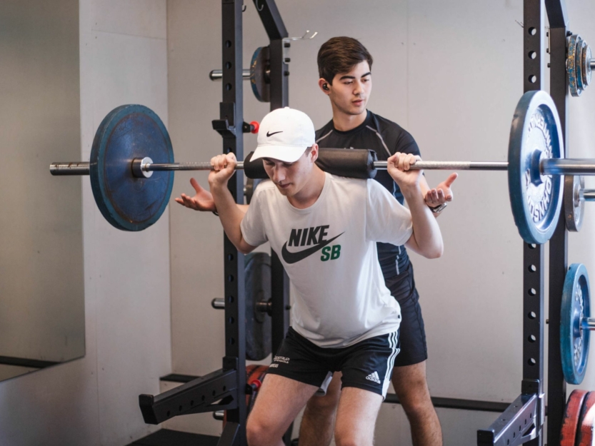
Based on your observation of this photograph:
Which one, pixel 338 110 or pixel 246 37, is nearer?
pixel 338 110

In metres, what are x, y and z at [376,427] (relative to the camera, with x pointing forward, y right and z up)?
(3.90, 0.44, -1.14)

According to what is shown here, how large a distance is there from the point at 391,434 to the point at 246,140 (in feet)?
6.20

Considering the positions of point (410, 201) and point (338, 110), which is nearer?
point (410, 201)

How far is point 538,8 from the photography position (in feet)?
8.33

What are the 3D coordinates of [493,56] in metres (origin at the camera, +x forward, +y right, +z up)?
(3.59, 1.01, 0.86)

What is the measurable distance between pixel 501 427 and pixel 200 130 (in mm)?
2721

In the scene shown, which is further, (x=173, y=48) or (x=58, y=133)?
(x=173, y=48)

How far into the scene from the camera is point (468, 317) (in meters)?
3.69

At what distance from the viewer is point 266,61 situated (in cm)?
333

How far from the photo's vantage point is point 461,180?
3.68 metres

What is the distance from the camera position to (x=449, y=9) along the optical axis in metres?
3.69

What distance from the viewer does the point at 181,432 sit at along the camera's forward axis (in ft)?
14.2

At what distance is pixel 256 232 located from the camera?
2.51 m

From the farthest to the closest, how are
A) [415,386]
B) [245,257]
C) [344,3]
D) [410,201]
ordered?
[344,3], [245,257], [415,386], [410,201]

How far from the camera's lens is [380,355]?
2284 millimetres

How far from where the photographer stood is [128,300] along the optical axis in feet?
13.6

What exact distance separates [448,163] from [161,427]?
9.74 ft

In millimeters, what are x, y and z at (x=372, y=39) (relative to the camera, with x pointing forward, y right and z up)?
(3875, 416, 1017)

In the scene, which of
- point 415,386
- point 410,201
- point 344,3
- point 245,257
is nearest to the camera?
point 410,201

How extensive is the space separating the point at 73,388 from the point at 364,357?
7.05 ft

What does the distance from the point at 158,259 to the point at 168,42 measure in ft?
4.42

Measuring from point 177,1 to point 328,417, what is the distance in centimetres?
279
